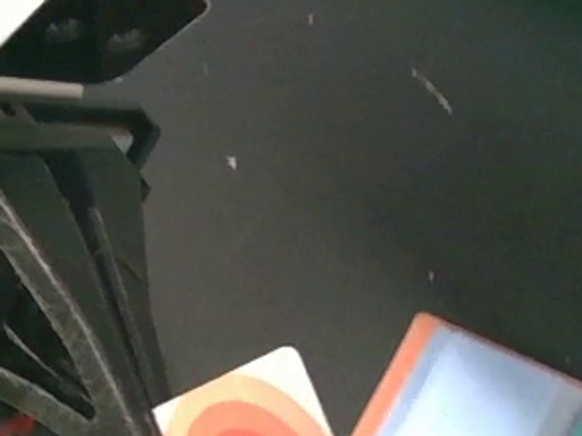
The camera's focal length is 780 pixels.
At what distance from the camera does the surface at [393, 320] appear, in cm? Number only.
40.2
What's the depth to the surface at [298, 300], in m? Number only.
0.430
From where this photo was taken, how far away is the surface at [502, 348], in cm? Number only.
37.0
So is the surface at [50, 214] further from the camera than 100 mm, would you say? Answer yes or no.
yes
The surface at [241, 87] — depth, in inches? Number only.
20.7
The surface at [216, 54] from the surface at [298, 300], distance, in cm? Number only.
21.0
